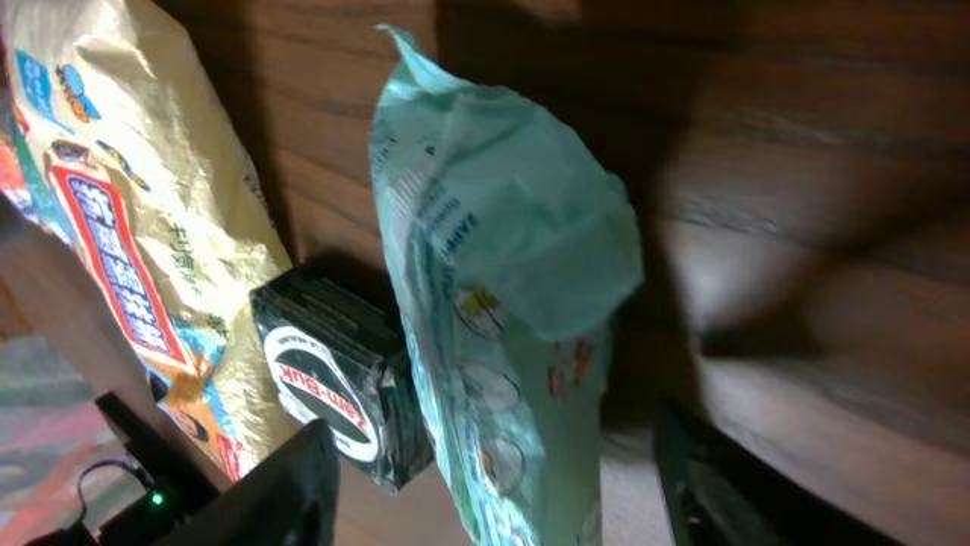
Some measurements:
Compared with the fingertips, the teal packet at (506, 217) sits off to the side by 0.004 m right.
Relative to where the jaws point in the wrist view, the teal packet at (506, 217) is 0.048 m up.
